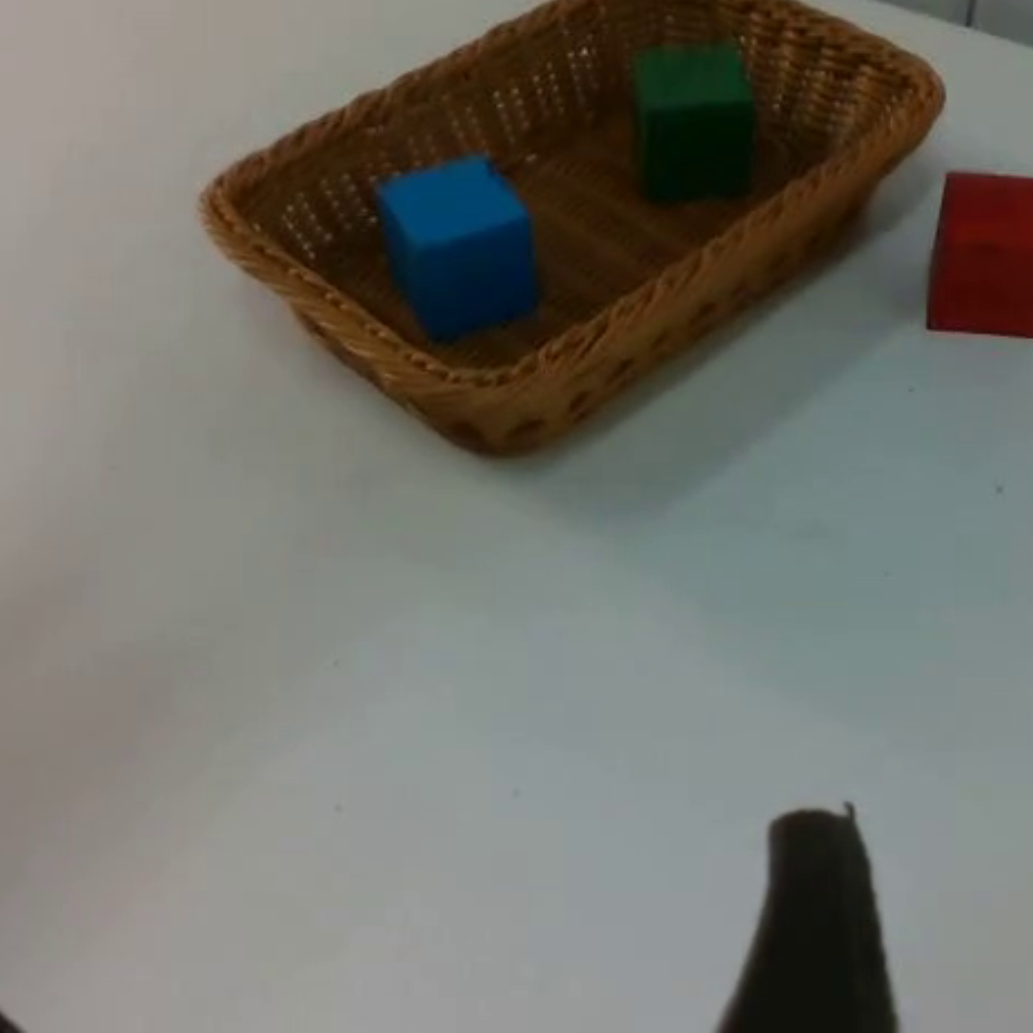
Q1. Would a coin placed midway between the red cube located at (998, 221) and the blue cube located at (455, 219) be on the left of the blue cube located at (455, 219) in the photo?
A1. No

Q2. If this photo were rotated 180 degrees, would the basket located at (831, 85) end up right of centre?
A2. No

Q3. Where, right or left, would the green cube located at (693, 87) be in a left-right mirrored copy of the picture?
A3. Left

